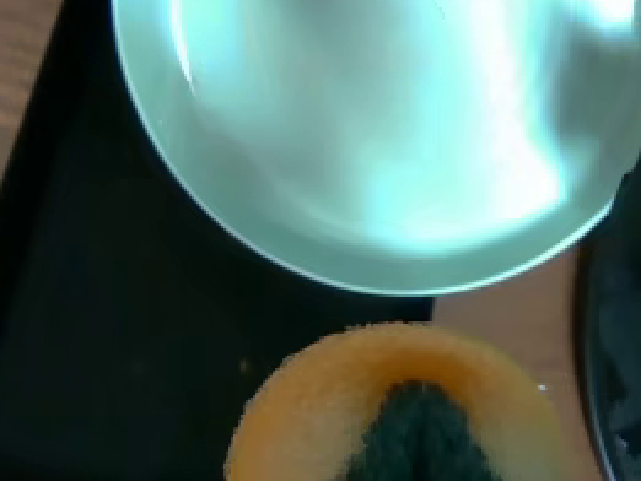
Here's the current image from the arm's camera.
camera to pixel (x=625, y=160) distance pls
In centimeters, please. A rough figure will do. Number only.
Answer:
24
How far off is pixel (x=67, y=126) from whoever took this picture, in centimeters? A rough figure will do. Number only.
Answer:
38
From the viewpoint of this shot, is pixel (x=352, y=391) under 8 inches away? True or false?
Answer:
true
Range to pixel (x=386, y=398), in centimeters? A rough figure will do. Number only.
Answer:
8
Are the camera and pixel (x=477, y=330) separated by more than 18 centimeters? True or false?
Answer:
true
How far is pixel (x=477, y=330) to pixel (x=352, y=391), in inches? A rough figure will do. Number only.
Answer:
13
